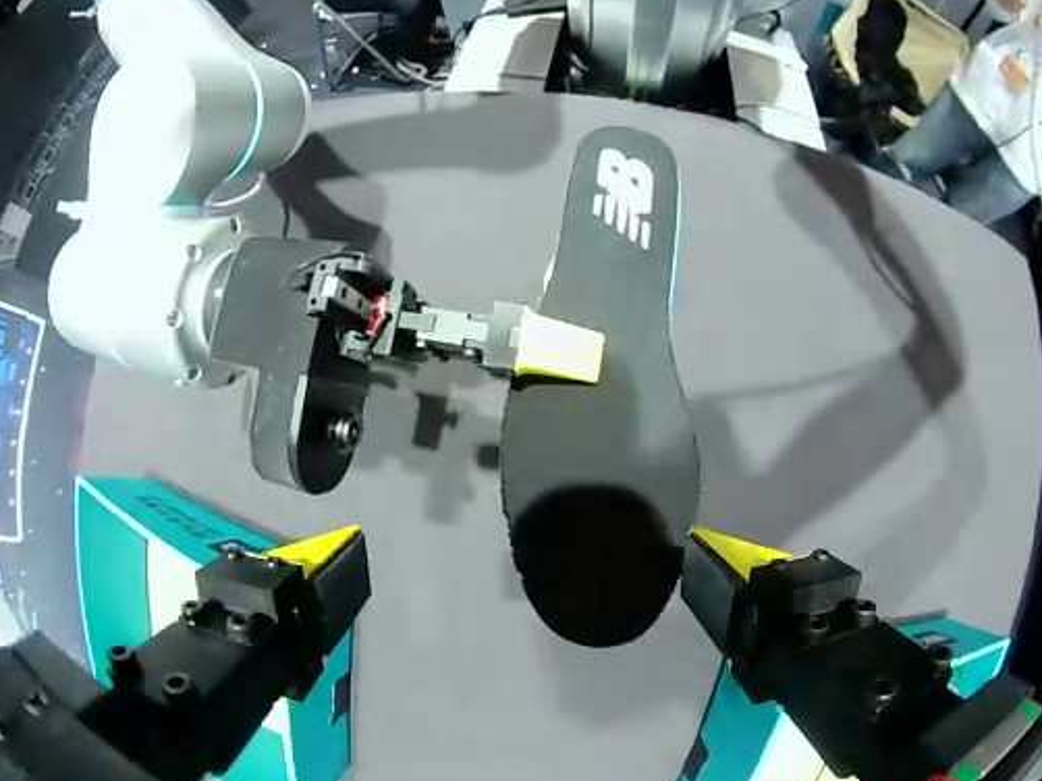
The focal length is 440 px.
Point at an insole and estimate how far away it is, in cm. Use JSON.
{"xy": [598, 462], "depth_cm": 18.4}
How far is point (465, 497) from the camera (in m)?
0.41
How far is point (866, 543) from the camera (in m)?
0.37
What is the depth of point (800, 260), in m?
0.44
